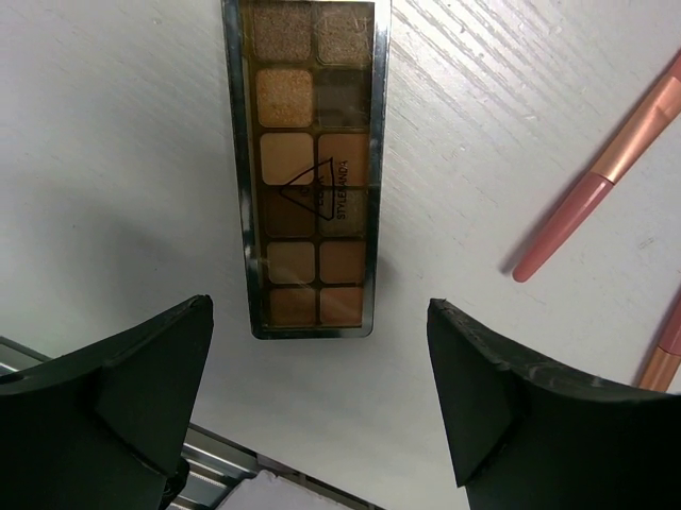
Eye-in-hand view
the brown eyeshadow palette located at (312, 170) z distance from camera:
0.152 meters
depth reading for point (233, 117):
0.143 meters
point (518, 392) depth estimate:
0.073 meters
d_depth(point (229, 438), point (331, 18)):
0.085 meters
